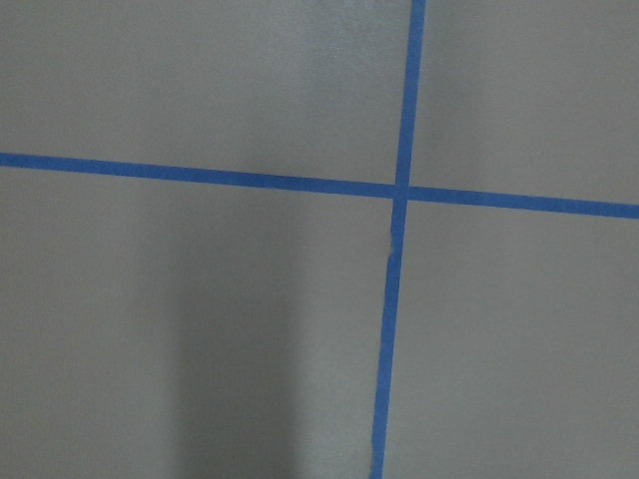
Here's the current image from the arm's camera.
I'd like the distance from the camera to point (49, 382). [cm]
34 cm
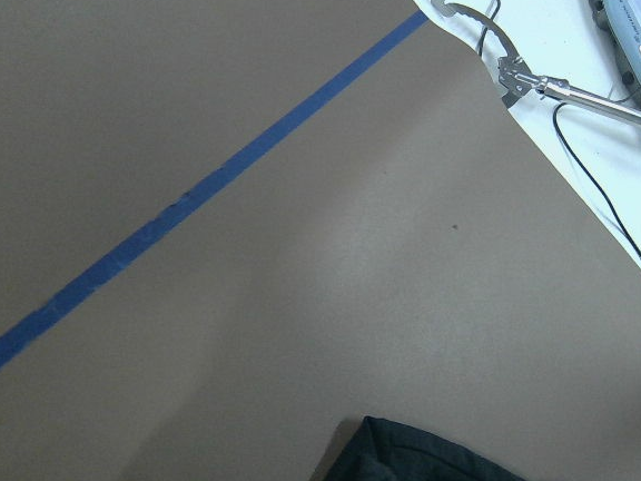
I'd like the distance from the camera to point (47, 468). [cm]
21 cm
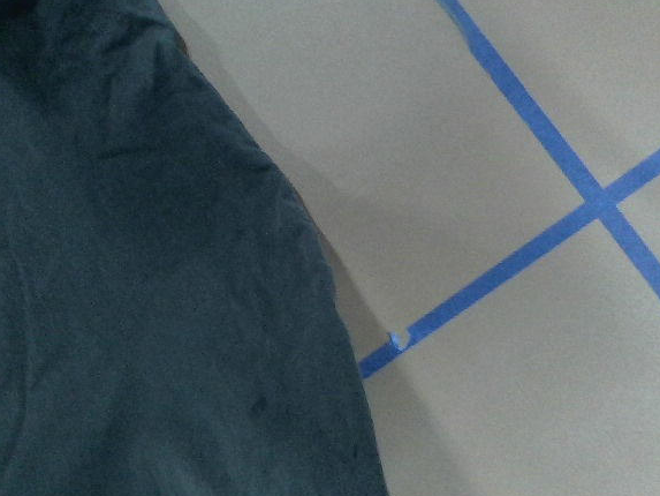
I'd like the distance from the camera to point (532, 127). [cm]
27 cm
